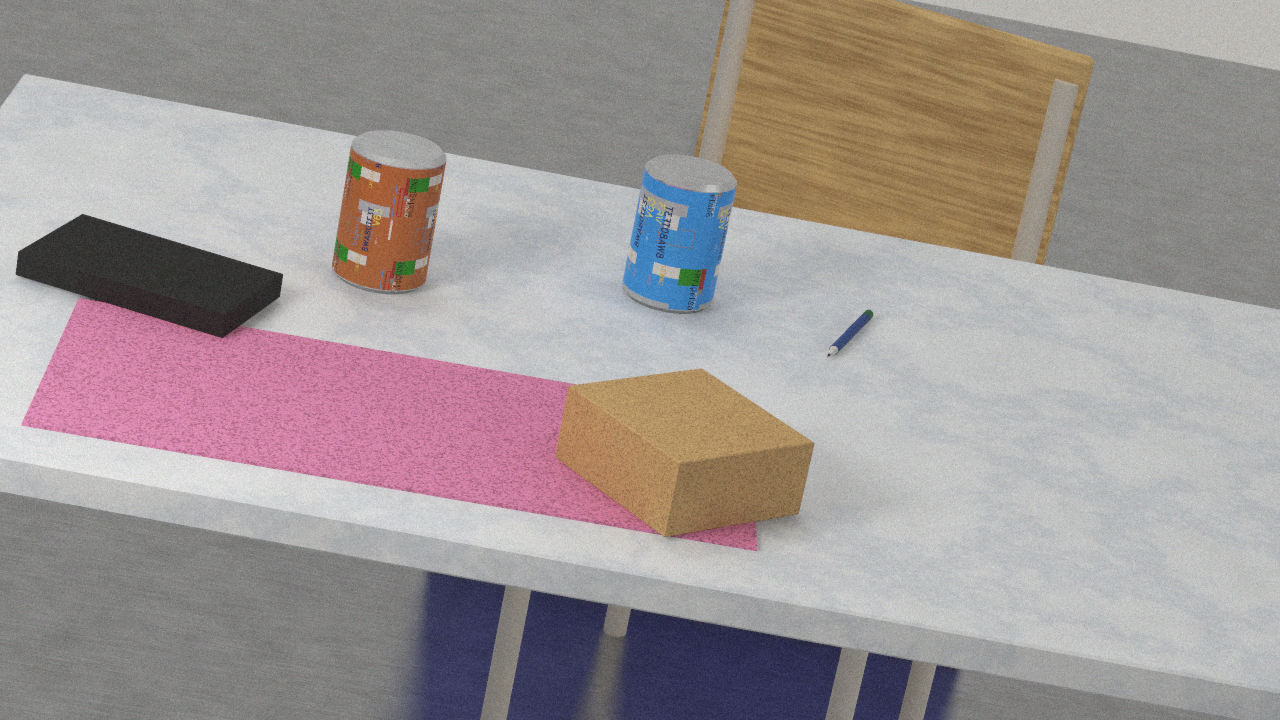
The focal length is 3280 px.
1. Estimate how far the pen at [850, 332] lies from the can at [388, 212] in the physical scene. (Unit: m) Use a full sentence.
The real-world distance between the can at [388, 212] and the pen at [850, 332] is approximately 0.39 meters.
2. How far away does the box at [150, 275] sit from the point where this was shot in m? Use a full sentence.
Seen from the camera, the box at [150, 275] lies at a depth of 2.42 meters.
3. Find the depth of the pen at [850, 332]. (Unit: m) Use a full sentence.
The distance from the camera to the pen at [850, 332] is 2.62 meters.
4. Are the camera and the can at [388, 212] less than 1.5 meters apart? Reply YES or NO.
NO
5. Please determine whether the spot at [1204, 489] is closer to the camera than the spot at [1176, 177]. Reply YES or NO.
YES
6. I want to know how far the box at [150, 275] is from the spot at [389, 256]. (Unit: m) Use a full sentence.
Between the box at [150, 275] and the spot at [389, 256], the distance is 0.19 meters.
7. Estimate the camera's range to the spot at [743, 164]. (Unit: m) Use a full sentence.
The spot at [743, 164] sits 3.74 meters from the camera.
8. How far is the spot at [469, 152] from me, looking through this camera in m? Use a full sentence.
The distance from the camera to the spot at [469, 152] comes out to 5.51 meters.
